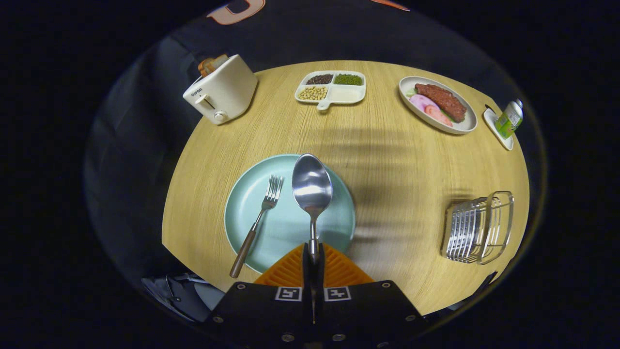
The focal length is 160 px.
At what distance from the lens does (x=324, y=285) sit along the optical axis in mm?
75

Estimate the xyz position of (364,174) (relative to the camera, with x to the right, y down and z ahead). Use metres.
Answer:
(0.077, -0.011, 0.237)

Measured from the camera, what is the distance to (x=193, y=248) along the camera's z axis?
0.845 ft

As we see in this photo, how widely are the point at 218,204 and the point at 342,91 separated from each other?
37.8 cm

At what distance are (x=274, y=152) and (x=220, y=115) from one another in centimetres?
20.3

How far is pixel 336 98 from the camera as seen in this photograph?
28.8cm

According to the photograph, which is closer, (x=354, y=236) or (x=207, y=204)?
(x=354, y=236)

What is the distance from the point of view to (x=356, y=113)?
0.908 feet

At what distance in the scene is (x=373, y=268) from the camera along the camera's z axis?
0.19 metres

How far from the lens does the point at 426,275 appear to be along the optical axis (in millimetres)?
158

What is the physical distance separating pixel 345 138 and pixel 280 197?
15.7cm

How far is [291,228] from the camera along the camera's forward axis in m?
0.23

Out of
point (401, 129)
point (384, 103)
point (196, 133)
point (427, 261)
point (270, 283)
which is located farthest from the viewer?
point (196, 133)

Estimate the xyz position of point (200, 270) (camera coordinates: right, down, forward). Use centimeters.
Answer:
(-26.3, 23.8, 23.6)

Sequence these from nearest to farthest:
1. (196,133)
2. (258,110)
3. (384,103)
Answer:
(384,103), (258,110), (196,133)

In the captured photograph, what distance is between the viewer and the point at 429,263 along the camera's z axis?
0.16 meters

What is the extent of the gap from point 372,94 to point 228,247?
1.540ft

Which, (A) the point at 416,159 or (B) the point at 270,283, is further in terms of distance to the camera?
(A) the point at 416,159

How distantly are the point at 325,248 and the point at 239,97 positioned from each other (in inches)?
15.84

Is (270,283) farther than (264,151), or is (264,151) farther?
(264,151)

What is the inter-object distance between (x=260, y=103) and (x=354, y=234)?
0.41 metres

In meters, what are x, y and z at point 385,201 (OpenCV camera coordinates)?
(0.105, 0.036, 0.216)

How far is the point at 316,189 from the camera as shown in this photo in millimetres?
157
